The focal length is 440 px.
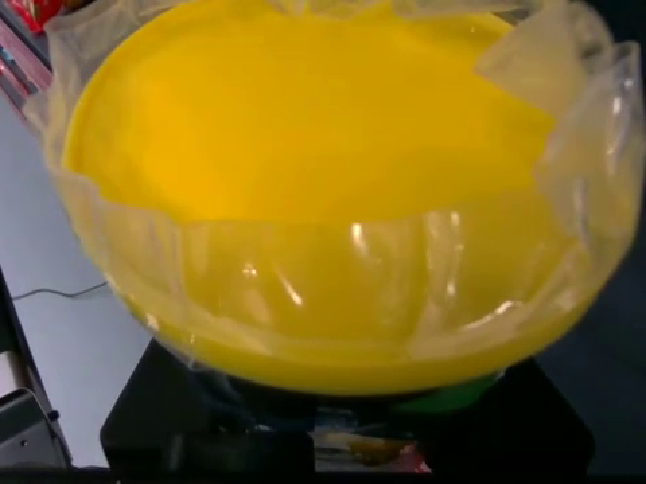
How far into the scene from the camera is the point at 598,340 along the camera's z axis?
307mm

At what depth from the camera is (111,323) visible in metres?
1.333

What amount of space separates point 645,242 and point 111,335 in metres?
1.342

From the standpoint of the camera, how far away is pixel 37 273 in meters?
1.451

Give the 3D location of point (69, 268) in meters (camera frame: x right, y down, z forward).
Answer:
(-0.877, 0.092, 1.450)

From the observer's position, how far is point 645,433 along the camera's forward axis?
0.891 ft

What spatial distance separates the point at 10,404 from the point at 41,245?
133.8 cm

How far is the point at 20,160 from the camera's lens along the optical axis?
1769 millimetres

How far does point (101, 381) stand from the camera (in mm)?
1236

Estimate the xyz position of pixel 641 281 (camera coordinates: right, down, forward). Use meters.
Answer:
(0.226, 0.029, 0.336)

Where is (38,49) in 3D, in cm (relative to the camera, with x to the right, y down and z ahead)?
(-40.3, -27.4, 58.8)

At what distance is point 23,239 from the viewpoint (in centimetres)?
153.3

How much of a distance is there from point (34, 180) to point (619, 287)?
6.441ft

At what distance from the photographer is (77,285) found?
1410mm

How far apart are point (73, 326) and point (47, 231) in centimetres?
43.0

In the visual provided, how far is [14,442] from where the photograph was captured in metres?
0.404
